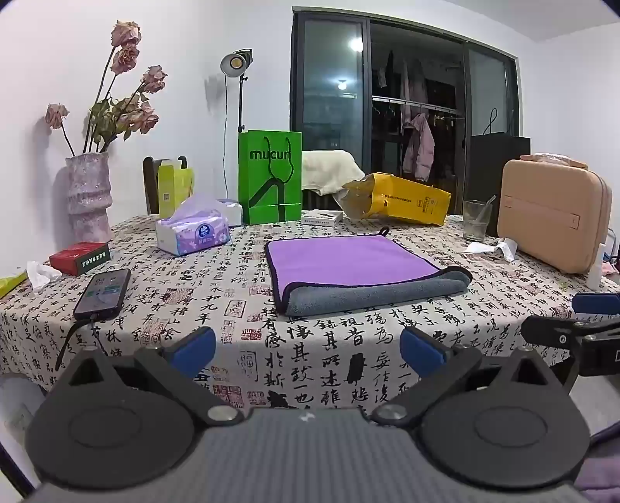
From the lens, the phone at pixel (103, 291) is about 348 mm away.
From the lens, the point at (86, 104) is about 548 mm away.
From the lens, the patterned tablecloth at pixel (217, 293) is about 393 mm away.
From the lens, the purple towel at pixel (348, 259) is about 532 mm away.
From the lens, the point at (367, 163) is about 2387 mm away.
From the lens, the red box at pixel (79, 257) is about 426 mm away.
